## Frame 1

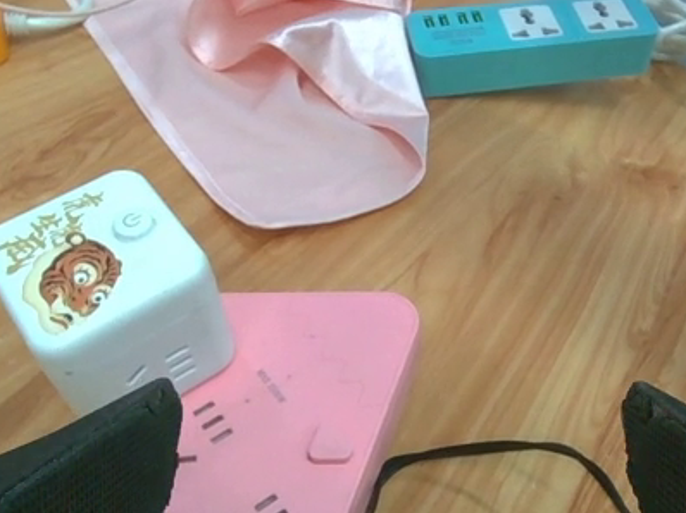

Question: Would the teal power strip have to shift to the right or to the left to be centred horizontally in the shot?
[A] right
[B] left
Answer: B

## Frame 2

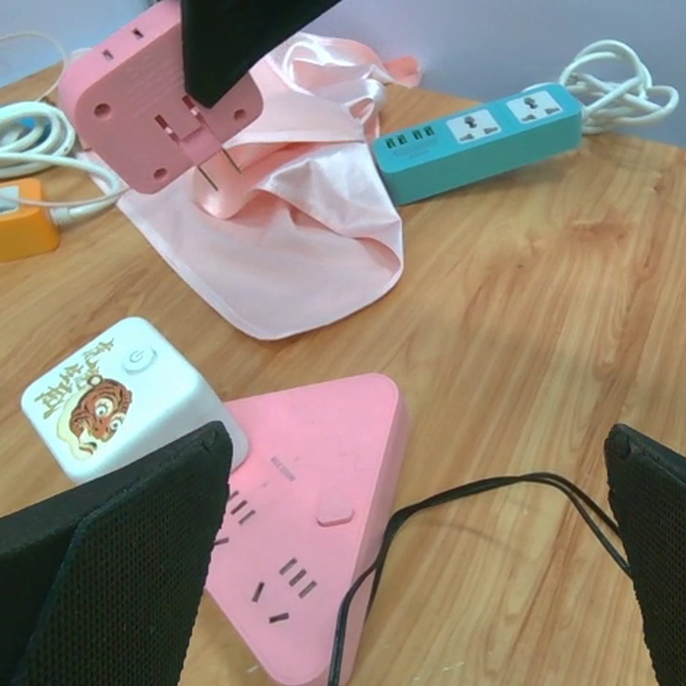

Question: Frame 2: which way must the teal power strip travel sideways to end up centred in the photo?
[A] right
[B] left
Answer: B

